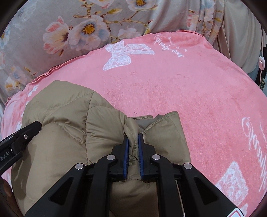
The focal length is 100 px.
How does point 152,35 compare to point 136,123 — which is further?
point 152,35

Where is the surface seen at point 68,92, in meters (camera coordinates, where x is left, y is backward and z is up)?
(0.088, -0.116, 0.026)

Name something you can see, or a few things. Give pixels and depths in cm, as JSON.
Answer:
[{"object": "tan quilted jacket", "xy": [70, 120], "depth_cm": 9.6}, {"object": "pink blanket", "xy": [192, 86], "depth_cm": 21.0}]

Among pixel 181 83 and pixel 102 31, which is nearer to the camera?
pixel 181 83

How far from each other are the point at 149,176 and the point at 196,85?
9.18 inches

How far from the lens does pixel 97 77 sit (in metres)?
0.31

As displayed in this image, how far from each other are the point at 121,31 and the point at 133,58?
0.897 ft

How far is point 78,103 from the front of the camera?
0.11 m

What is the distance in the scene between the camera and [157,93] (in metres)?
0.21

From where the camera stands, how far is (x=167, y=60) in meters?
0.31

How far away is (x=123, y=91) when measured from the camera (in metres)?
0.23

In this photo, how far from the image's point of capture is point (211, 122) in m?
0.14

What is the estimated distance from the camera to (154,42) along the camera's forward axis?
1.515 ft

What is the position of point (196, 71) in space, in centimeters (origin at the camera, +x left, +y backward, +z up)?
(-18.3, -24.7, 12.0)

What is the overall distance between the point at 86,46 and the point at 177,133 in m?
0.60

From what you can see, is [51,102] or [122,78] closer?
[51,102]

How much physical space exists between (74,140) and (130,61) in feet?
1.06

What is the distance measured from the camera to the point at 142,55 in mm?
352
